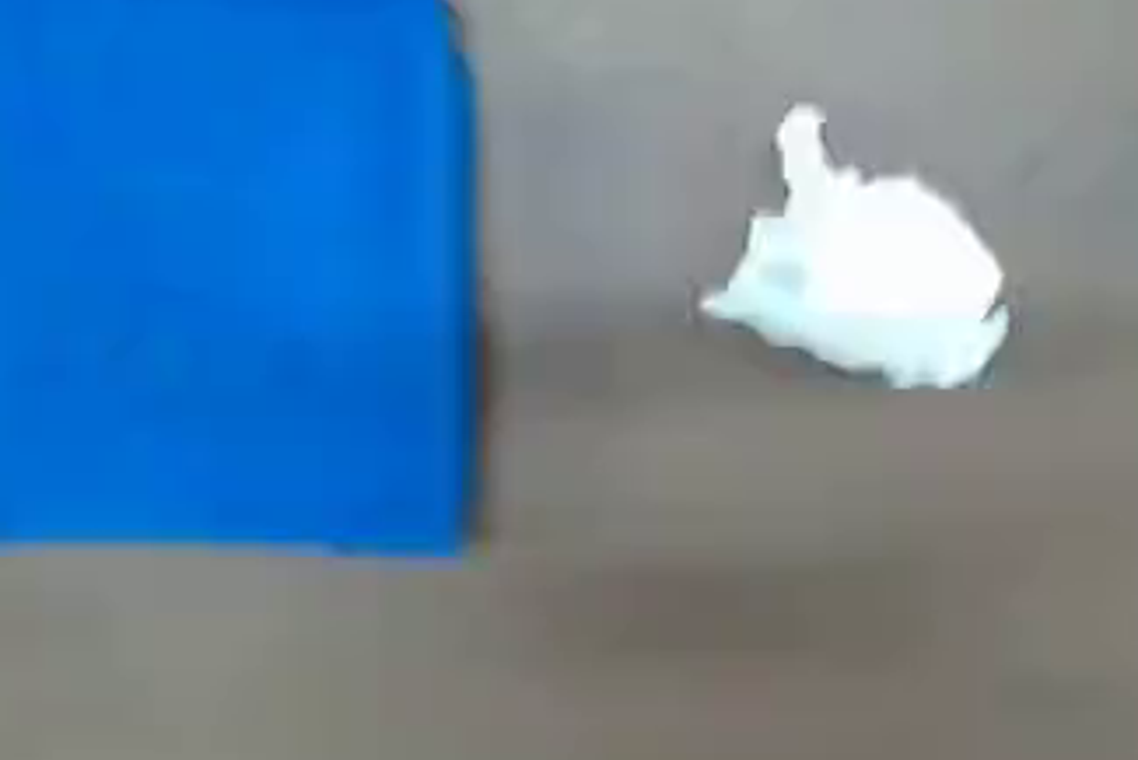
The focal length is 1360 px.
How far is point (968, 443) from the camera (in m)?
0.473
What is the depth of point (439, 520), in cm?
44.4
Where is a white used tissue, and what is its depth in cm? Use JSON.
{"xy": [866, 278], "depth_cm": 44.0}
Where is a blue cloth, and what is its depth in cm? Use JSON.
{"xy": [190, 190], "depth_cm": 42.0}
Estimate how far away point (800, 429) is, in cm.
47.1
